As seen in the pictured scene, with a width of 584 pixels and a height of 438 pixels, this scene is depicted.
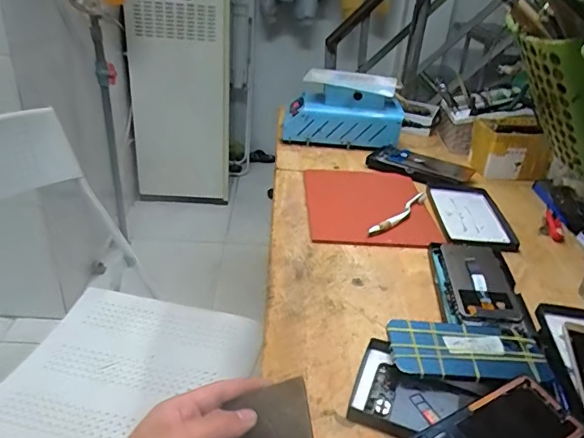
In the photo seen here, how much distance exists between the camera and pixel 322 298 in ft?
1.966

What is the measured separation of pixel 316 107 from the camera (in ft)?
3.069

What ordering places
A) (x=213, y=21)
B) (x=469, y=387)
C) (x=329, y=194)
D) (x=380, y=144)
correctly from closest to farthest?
1. (x=469, y=387)
2. (x=329, y=194)
3. (x=380, y=144)
4. (x=213, y=21)

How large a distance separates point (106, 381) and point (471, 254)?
2.028 feet

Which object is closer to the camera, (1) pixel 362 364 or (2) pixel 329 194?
(1) pixel 362 364

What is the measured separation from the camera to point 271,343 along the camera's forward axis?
527 mm

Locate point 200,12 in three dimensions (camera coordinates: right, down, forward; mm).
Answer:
(-257, -581, 1399)

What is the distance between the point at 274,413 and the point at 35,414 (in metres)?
0.575

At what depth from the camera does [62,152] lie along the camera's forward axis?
2.654 feet

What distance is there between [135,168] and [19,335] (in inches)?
27.86

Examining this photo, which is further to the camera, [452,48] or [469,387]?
[452,48]

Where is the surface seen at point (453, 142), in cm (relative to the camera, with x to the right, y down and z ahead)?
(32.1, -15.2, 98.5)

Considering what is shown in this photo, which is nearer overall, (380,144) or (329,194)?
(329,194)

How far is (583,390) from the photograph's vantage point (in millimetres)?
471

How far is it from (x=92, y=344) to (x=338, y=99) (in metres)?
0.627

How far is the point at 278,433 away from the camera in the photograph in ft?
1.159

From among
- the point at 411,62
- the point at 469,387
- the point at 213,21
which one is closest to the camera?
the point at 469,387

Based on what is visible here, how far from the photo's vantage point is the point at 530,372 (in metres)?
0.484

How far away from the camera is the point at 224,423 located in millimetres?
340

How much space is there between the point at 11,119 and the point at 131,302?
41.2 cm

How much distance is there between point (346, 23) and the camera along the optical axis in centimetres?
139.7

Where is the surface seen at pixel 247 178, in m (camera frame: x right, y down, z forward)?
(-0.187, -0.173, 2.102)
